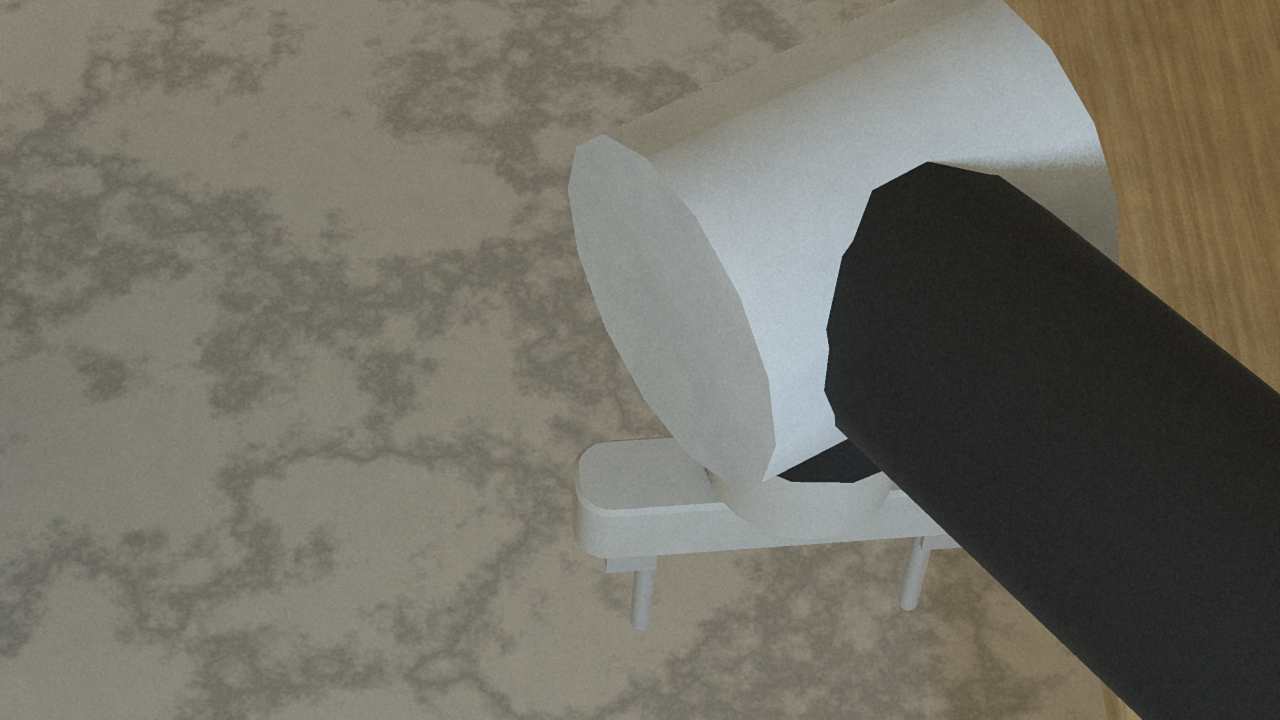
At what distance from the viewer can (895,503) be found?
908 millimetres

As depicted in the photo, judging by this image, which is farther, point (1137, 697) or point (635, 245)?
point (635, 245)

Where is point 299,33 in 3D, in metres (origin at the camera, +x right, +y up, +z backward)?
(-0.274, 0.263, -2.304)

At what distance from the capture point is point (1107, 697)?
1.205m

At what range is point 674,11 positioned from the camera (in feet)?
7.612

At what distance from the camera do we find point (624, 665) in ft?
6.330

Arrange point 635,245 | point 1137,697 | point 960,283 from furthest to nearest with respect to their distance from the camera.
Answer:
point 635,245 → point 960,283 → point 1137,697

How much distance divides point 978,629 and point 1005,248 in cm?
124.1

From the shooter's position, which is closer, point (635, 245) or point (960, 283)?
point (960, 283)

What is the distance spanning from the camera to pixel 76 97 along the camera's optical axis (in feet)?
7.414

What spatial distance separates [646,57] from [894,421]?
157.6 cm

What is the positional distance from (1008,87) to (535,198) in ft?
4.693

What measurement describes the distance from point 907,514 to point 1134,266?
44.7cm

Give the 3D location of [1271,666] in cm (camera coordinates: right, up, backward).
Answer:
(14.0, -6.8, -63.6)

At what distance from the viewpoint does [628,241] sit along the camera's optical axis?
79.3 cm

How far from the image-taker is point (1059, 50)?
1.415m

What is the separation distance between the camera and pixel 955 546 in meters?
0.948

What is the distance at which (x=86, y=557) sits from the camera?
1.984 meters

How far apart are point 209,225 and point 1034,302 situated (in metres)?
1.523

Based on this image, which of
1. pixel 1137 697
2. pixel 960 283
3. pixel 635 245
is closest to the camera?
pixel 1137 697

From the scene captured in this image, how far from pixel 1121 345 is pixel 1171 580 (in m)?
0.069

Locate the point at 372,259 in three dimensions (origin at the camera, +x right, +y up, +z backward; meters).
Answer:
(-0.201, 0.076, -2.155)
